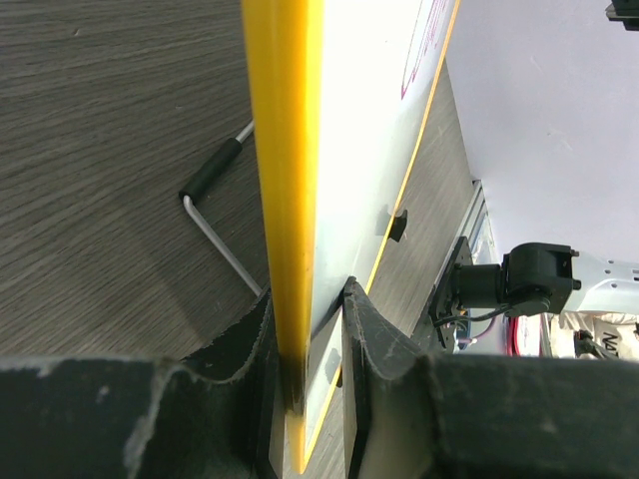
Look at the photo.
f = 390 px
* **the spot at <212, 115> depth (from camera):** 228 mm.
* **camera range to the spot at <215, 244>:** 222 mm.
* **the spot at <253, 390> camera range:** 75 mm.
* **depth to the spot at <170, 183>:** 201 mm.
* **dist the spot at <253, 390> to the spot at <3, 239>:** 126 mm.
